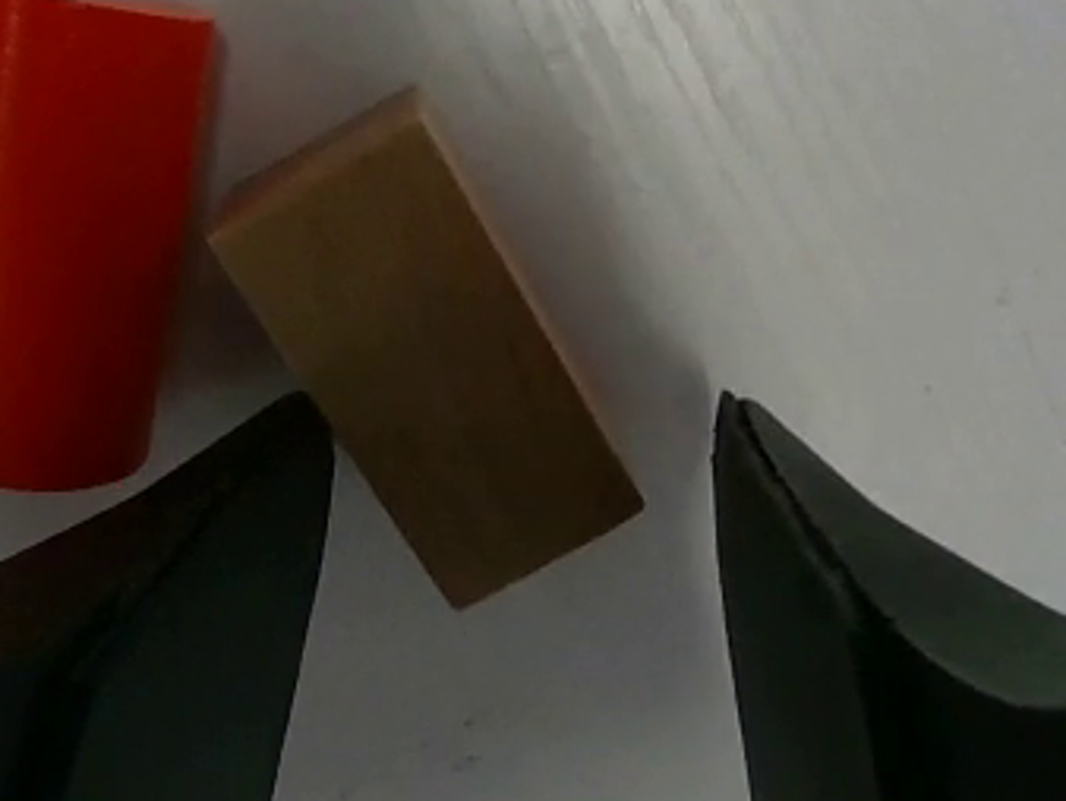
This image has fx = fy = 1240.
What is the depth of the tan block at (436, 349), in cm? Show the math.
Real span ≈ 2.4 cm
Endpoints: (323, 412), (527, 299)
Span in pixels = √((527 - 323)² + (412 - 299)²) = 233 px
Depth = focal length × real span / span in pixels = 1240 × 2.4 / 233 = 12.8 cm
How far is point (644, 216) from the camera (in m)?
0.151
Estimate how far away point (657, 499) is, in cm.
16.2
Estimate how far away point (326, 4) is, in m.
0.138
